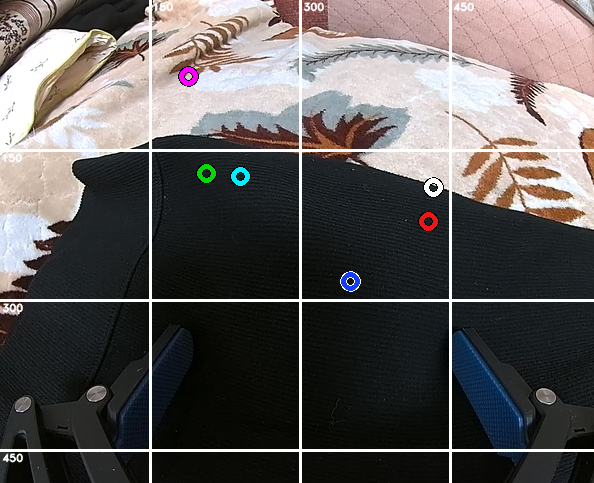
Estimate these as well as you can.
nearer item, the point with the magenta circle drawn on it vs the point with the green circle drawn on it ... the point with the green circle drawn on it
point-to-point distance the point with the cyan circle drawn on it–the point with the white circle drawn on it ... 8.8 cm
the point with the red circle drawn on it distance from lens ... 12.3 cm
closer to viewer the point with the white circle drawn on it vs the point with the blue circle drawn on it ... the point with the blue circle drawn on it
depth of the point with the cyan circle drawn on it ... 12.8 cm
